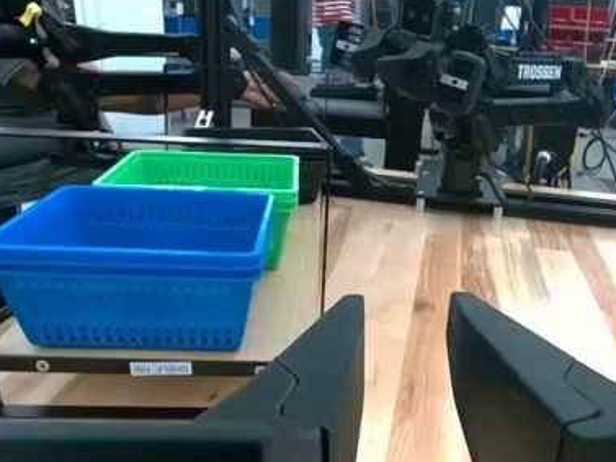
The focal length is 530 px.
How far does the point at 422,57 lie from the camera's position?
541 millimetres

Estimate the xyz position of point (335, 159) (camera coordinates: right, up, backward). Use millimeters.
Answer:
(48, 119, -879)

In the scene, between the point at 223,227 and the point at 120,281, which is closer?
the point at 120,281

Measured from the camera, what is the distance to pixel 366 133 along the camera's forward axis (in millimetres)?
1463

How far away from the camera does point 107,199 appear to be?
1.323 feet

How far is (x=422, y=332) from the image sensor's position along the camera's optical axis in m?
0.459

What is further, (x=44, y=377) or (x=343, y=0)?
(x=343, y=0)

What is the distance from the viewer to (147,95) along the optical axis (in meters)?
0.952

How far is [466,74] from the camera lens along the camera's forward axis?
0.561 m

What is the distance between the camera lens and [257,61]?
89.4 centimetres

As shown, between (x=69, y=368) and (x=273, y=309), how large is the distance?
127 mm

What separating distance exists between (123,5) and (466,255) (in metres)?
3.053

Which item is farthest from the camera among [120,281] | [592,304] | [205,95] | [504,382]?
[205,95]

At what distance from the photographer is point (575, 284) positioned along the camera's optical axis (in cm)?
55.9

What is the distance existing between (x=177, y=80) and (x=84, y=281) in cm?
69.8

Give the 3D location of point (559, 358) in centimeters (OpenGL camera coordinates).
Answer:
(3.6, -1.8, -7.1)

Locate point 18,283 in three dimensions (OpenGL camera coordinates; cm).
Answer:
(-15.6, -2.8, -30.2)

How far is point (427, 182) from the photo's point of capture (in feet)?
2.765

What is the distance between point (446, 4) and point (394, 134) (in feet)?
2.493

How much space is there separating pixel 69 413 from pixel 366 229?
0.425m

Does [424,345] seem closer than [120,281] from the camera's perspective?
No

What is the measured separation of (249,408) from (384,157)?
1.318 meters

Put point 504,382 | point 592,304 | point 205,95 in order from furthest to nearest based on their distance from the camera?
1. point 205,95
2. point 592,304
3. point 504,382
